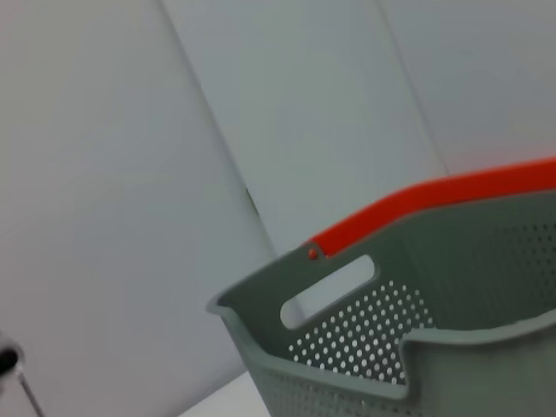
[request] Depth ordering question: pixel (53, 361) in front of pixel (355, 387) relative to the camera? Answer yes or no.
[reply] no
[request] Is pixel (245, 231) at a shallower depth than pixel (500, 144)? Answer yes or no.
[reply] no
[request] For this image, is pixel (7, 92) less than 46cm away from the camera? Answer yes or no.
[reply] no
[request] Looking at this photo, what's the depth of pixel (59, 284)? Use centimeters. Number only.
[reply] 93.7
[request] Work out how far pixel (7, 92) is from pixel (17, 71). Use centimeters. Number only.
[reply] 3.1
